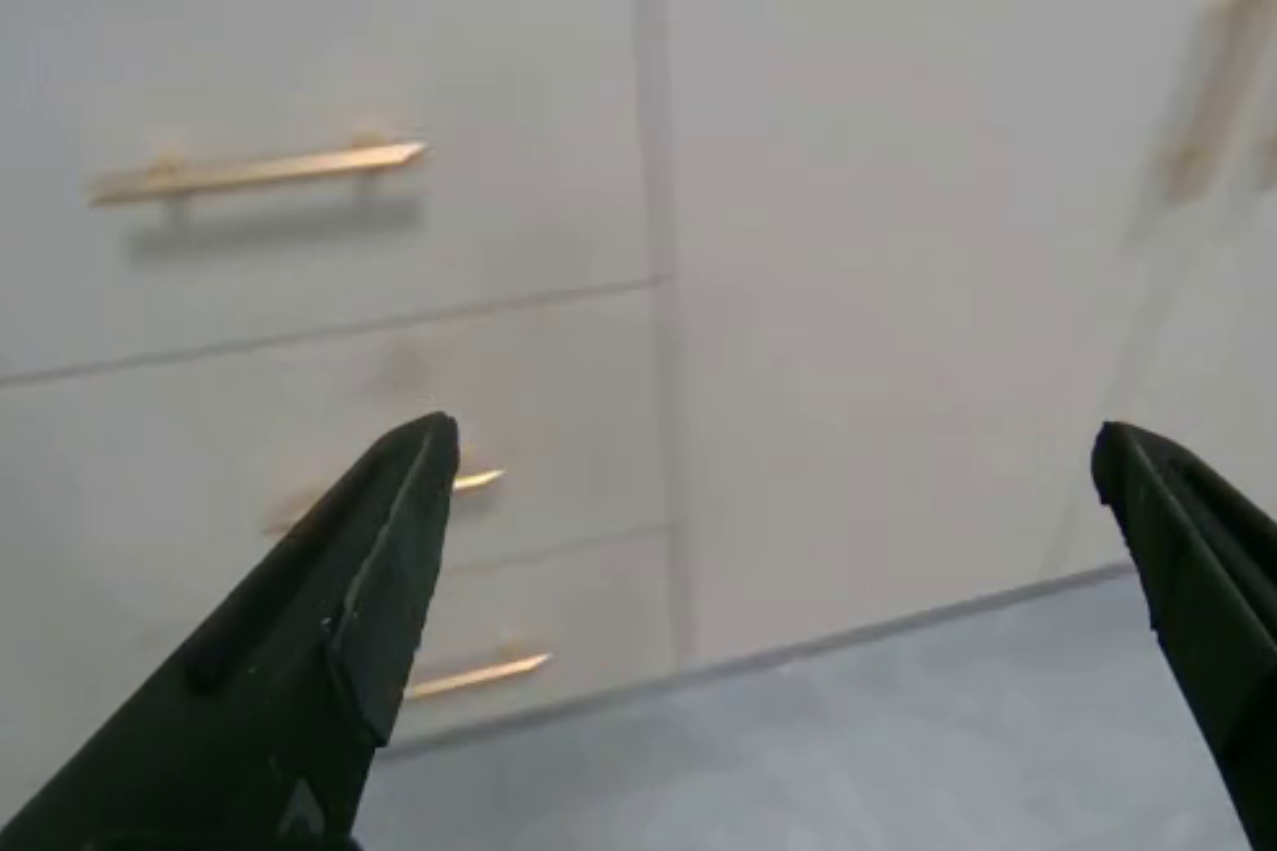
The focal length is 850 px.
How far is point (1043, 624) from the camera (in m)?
1.03
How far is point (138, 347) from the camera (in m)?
0.49
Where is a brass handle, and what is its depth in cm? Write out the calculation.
Pixel: (174, 179)
Edge pixels: (92, 187), (421, 153)
Apparent size = √((421 − 92)² + (187 − 153)²) = 331 px
Real size ≈ 16.4 cm
Distance from the camera = focal length × real size / apparent size = 850 × 16.4 / 331 = 42.1 cm
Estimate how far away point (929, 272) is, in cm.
64.8
